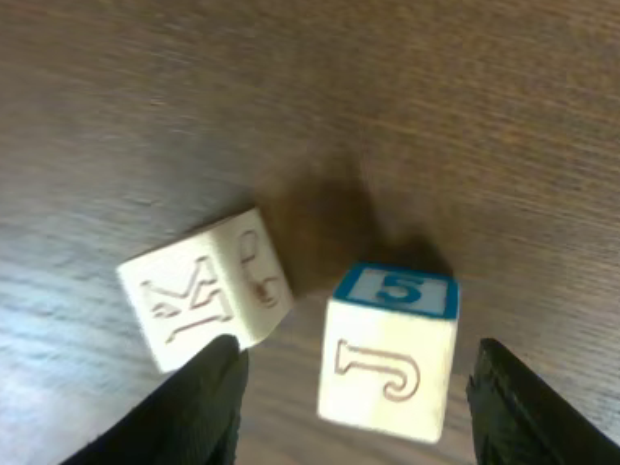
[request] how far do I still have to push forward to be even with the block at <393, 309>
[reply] Looks like 24 mm.
